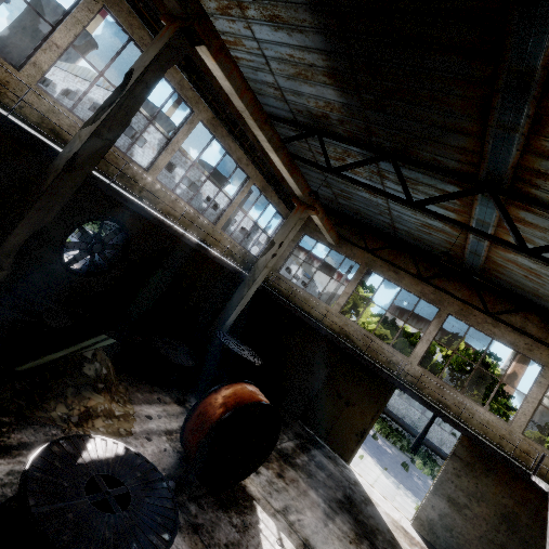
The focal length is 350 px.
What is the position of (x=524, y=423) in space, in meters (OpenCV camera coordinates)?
(9.11, 5.38, 12.46)

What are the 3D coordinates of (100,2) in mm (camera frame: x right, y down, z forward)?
(-4257, -6684, 8313)

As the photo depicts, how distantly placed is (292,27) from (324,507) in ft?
41.7

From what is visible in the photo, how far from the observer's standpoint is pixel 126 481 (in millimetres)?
5200

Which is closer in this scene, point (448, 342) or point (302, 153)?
point (302, 153)

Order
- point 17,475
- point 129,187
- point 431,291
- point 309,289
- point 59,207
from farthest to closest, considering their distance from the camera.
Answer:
point 309,289 → point 431,291 → point 129,187 → point 59,207 → point 17,475

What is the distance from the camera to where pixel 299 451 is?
1281cm

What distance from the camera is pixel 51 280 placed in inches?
439

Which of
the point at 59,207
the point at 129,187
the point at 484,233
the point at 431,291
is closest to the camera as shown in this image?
the point at 59,207

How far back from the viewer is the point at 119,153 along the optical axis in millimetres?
10556

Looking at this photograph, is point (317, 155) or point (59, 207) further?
point (317, 155)

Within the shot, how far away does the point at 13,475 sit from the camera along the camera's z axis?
5.35 metres

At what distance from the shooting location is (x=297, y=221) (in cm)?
1383

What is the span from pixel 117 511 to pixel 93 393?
378 centimetres

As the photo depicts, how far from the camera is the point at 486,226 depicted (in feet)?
35.0

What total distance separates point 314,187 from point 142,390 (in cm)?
1193

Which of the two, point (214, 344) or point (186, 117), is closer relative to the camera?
point (186, 117)

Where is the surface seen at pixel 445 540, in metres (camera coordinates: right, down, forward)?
(6.05, 9.30, 12.51)

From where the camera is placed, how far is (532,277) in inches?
461

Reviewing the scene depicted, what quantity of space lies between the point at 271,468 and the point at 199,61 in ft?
41.2

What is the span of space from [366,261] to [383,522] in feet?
33.3

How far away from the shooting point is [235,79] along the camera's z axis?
27.9 feet

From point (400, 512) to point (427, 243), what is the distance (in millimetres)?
10643
